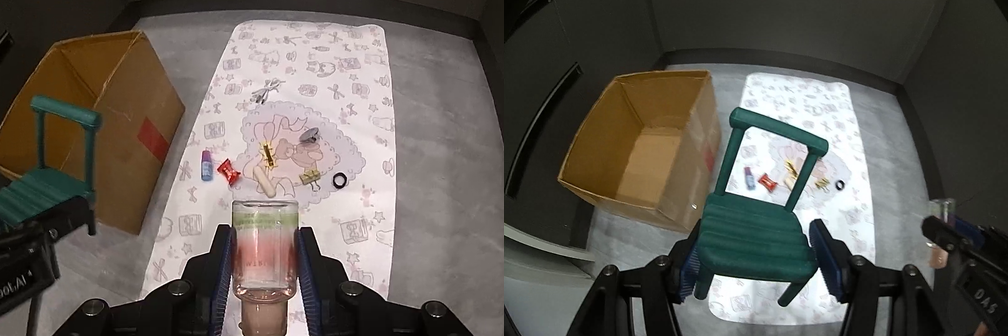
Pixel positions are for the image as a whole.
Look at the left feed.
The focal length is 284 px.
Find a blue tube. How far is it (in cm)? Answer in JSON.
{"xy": [206, 165], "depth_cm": 50.0}
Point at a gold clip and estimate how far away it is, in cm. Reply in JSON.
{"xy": [270, 154], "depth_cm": 50.1}
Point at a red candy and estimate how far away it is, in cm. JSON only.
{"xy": [229, 171], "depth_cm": 48.9}
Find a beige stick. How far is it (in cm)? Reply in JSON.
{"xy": [264, 181], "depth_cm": 47.5}
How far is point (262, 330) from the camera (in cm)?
11.0
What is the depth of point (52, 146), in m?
0.504
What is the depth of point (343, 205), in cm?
44.5
